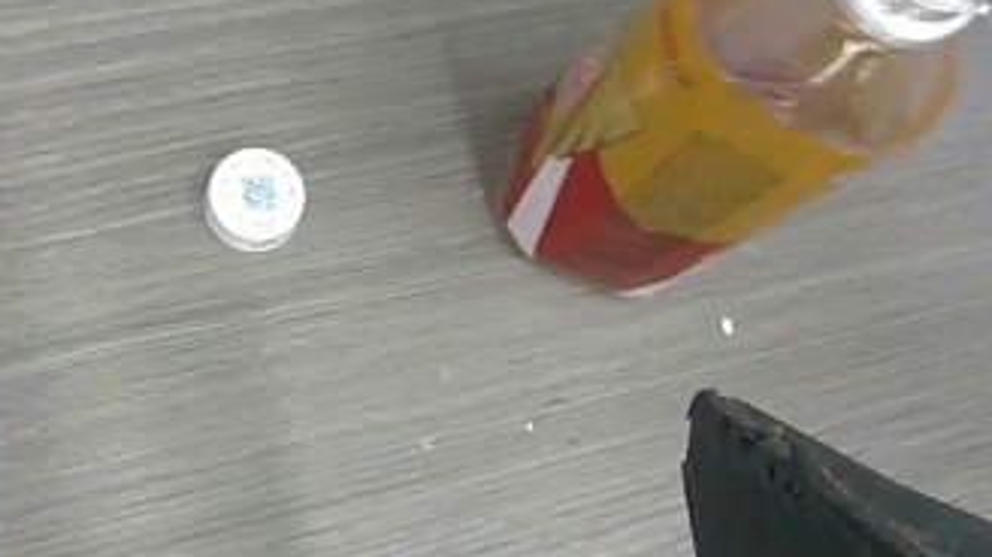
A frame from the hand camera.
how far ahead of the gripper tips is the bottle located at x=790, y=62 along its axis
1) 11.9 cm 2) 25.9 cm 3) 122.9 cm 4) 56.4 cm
1)
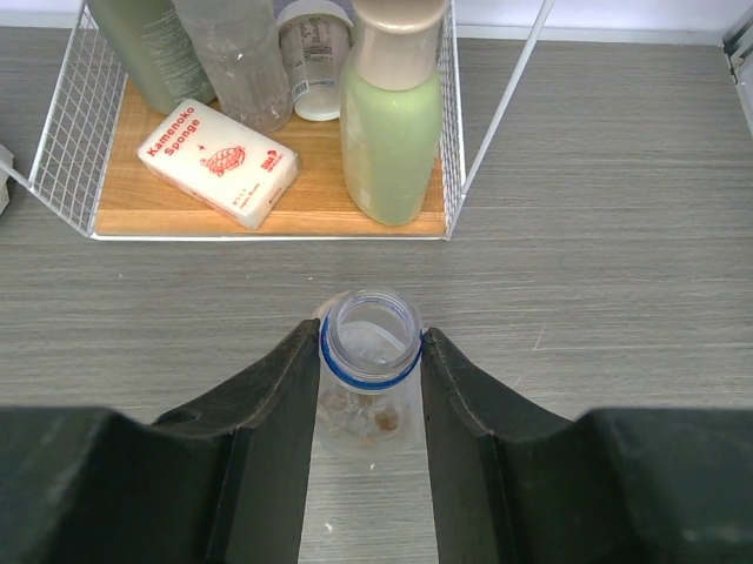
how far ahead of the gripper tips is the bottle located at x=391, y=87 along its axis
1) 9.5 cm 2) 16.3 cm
2)
